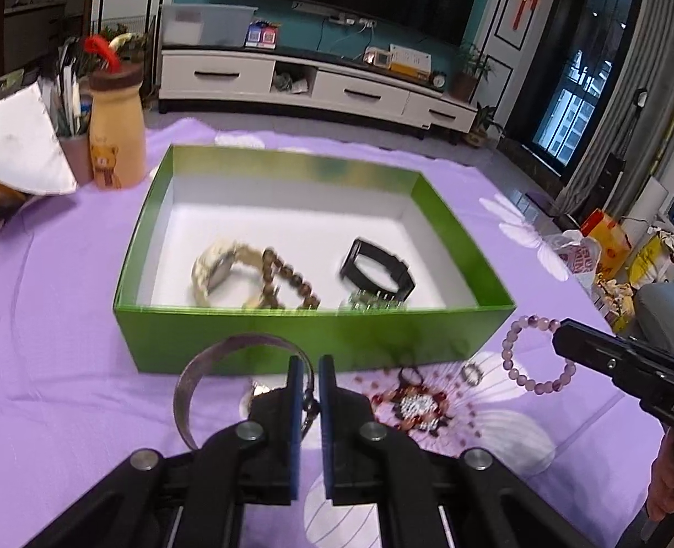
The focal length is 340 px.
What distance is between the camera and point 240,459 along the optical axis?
69mm

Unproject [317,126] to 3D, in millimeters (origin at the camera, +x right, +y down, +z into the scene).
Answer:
(-99, -849, 1818)

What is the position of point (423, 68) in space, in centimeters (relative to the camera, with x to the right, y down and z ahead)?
(63.0, -142.4, 199.6)

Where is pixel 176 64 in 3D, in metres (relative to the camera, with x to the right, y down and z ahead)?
(-0.789, -1.072, 1.333)

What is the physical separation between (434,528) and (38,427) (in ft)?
0.78

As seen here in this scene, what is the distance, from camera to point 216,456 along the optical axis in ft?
0.22

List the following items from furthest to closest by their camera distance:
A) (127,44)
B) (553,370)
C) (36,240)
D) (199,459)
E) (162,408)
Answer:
(127,44)
(553,370)
(36,240)
(162,408)
(199,459)

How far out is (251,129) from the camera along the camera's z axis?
1.57 m

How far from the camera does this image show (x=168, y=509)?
0.193 ft

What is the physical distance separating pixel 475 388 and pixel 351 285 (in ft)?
0.48

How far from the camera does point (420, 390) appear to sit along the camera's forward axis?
25.1 cm

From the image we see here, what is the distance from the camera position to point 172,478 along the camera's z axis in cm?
6.4

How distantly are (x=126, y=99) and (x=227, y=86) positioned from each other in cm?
154.0

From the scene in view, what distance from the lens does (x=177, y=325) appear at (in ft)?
0.55

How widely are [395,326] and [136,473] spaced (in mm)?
176

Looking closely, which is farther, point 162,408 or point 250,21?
point 250,21

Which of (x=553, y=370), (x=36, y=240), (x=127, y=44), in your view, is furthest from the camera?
(x=127, y=44)

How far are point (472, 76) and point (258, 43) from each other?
154.5cm

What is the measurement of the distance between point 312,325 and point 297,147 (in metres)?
0.40

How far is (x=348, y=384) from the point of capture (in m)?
0.24

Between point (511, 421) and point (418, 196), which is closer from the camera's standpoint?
point (511, 421)

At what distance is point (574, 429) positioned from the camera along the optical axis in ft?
0.84
